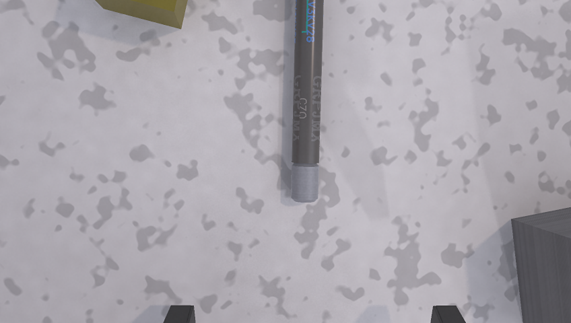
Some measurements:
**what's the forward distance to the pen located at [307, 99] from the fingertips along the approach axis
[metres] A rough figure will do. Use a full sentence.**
Along the tool axis, the pen located at [307, 99] sits beyond the tool tip by 0.03 m.

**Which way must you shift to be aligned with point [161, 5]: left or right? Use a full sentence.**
From the hand's current position, point [161, 5] is to the left.

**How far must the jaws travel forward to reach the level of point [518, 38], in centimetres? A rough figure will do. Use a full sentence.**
Point [518, 38] lies ahead of the gripper tips, along the gripper axis, by 5 cm.

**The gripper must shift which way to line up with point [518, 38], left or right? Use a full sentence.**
To bring the tool in line with point [518, 38], nudge it right.

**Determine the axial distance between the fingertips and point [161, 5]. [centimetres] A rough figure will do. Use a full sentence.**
In the pointing direction, the distance still to close between the jaws and point [161, 5] is 2 cm.

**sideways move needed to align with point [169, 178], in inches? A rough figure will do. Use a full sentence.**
The arm's lateral step to align the jaws with point [169, 178] is 2 in to the left.

